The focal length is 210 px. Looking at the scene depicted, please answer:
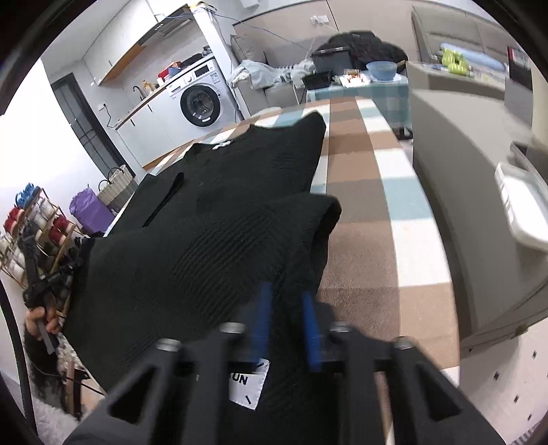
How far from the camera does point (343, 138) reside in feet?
1.017

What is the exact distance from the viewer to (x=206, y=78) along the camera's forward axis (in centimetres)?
153.2

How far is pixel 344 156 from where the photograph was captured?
27.4 centimetres

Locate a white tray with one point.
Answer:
(524, 205)

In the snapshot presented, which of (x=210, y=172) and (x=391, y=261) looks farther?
(x=210, y=172)

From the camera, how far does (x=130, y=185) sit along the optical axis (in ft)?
4.689

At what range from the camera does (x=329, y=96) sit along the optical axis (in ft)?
3.063

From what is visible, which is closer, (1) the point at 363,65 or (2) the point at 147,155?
(1) the point at 363,65

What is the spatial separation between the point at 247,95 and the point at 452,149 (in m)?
1.832

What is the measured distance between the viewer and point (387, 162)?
0.777 feet

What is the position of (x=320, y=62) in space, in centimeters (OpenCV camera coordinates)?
(22.9, -110.9, 97.8)

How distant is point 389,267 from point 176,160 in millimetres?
627

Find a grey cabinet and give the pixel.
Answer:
(462, 170)

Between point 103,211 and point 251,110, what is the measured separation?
163.8 cm

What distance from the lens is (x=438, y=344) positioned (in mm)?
103

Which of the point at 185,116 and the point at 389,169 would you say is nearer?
the point at 389,169

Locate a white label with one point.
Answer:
(247,383)

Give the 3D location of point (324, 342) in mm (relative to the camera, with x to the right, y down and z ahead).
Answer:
(16, 41, 74)

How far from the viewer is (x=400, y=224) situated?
0.581 feet

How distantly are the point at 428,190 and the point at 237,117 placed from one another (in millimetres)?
2090
